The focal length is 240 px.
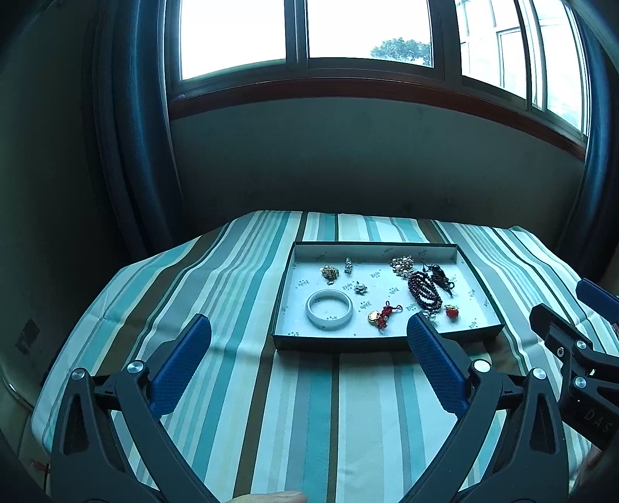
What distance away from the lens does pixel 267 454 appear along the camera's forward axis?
175mm

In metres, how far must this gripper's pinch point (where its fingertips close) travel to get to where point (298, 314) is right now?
0.218

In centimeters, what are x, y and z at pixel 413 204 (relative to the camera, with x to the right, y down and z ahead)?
(39.1, -17.4, 82.9)

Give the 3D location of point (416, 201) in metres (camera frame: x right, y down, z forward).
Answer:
(0.402, -0.185, 0.822)

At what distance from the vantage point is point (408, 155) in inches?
28.83

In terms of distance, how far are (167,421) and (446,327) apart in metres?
0.398

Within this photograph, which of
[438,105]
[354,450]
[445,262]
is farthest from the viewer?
[438,105]

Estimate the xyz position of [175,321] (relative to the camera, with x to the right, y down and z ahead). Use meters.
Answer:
(-0.212, 0.112, 0.323)

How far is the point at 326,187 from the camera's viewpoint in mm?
833

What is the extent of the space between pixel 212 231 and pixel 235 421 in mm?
505

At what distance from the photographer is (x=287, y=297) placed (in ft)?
1.198

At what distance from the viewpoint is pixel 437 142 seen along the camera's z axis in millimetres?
687

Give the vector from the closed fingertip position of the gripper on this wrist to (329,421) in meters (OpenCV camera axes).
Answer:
(0.021, 0.149, 0.078)

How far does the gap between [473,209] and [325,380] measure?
2.991 feet

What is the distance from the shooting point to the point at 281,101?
26.66 inches

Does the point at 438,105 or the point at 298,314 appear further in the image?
the point at 438,105

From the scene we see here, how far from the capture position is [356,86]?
24.52 inches

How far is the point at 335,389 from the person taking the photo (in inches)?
9.52

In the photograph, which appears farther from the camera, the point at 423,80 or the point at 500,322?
the point at 423,80

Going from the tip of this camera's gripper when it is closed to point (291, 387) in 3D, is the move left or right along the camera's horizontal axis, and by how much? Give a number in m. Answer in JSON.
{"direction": "left", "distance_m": 0.021}

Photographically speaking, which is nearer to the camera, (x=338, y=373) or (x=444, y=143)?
(x=338, y=373)

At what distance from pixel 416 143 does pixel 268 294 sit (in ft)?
2.298

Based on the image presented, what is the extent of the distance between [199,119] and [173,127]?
125 mm

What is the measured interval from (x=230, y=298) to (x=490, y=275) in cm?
50.0

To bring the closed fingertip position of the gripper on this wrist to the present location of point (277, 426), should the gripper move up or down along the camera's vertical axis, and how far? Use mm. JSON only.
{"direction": "down", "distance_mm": 155}

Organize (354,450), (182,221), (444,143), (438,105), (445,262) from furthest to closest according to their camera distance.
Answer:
(182,221)
(444,143)
(438,105)
(445,262)
(354,450)

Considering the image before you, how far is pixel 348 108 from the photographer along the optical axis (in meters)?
0.671
